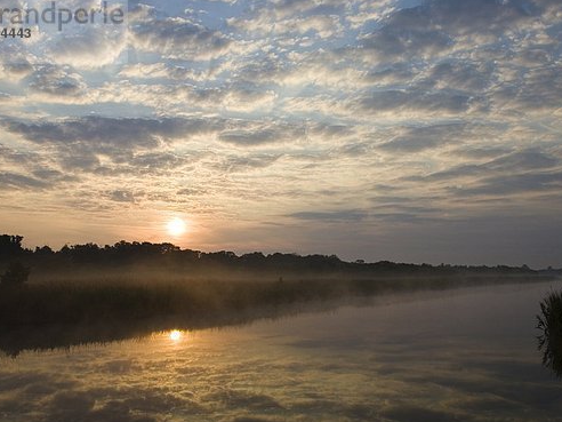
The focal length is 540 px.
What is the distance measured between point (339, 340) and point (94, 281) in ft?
53.1

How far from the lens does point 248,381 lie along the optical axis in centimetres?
1402

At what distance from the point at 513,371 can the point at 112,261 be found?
181 ft

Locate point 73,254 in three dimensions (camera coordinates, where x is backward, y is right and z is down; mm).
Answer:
(-61662, -23136, 4870)

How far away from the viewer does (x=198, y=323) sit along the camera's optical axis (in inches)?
1083

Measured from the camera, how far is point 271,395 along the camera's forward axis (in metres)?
12.6

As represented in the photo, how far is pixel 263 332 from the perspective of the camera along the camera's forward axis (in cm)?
2436

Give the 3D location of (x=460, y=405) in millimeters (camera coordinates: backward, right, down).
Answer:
(-11561, 3849, 4158)

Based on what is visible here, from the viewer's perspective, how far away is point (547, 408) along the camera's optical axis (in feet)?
36.9

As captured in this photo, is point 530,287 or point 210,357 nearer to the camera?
point 210,357

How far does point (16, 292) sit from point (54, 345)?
652 centimetres

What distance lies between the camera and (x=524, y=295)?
53.2 m

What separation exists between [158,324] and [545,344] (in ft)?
56.2

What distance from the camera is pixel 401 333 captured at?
2399 cm

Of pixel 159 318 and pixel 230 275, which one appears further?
pixel 230 275

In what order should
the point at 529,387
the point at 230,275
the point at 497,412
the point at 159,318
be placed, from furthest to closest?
the point at 230,275, the point at 159,318, the point at 529,387, the point at 497,412

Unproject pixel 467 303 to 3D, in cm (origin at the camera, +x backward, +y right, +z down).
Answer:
(-4287, 1484, 737)

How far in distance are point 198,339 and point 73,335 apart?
502 cm

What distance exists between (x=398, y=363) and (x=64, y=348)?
11356mm

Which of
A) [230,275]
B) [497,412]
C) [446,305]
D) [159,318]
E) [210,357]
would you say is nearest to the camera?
[497,412]

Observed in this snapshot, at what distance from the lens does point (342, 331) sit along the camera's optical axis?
81.3ft

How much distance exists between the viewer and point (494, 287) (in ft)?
250

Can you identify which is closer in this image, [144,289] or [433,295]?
[144,289]
